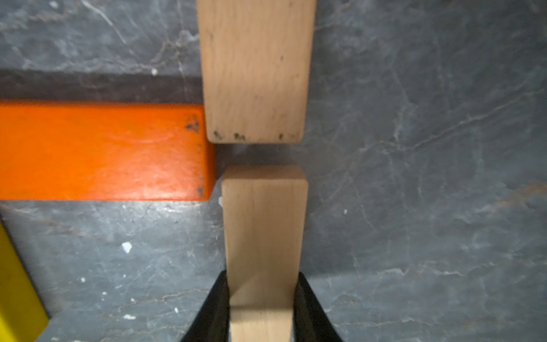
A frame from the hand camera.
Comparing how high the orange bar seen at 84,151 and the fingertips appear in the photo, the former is higher.
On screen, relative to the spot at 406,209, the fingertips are lower.
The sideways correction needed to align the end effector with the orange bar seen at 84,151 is 2 in left.
